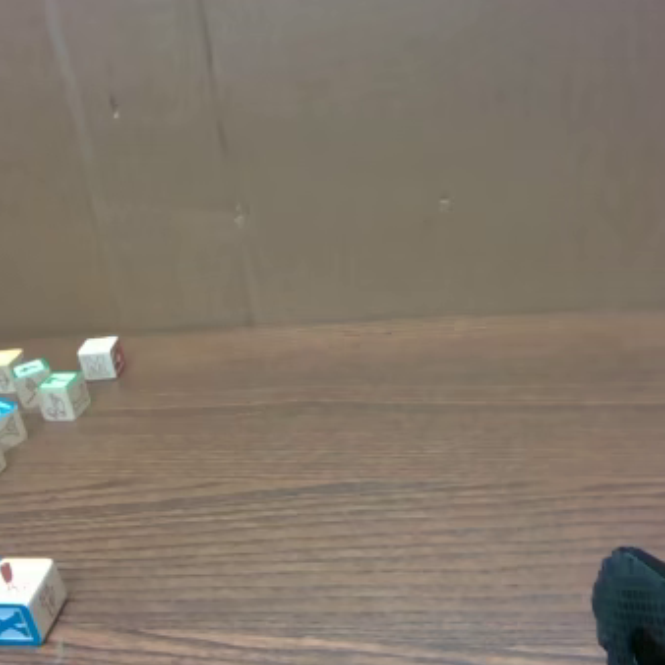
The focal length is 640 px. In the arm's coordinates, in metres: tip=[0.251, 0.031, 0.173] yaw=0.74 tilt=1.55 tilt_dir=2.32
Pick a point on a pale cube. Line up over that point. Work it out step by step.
Pale cube: at (18, 601)
Where the gripper would land: below the image
Offset right in the image ≈ -0.155 m
Offset up in the image ≈ 0.154 m
Image right, in the arm's axes = (cos(yaw), sin(yaw)) = (cos(0.74), sin(0.74)) = (0.738, 0.674)
Image up, in the arm's axes = (-sin(yaw), cos(yaw)) = (-0.674, 0.738)
Move = offset right · image right + offset up · image up = -0.155 · (0.738, 0.674) + 0.154 · (-0.674, 0.738) = (-0.218, 0.009) m
Goal = tip + move = (0.251, 0.031) + (-0.218, 0.009) = (0.033, 0.040) m
Length of the move = √((-0.218)² + 0.009²) = 0.218 m
Lined up to begin with (within 0.02 m)? 0.218 ≥ 0.02, so no
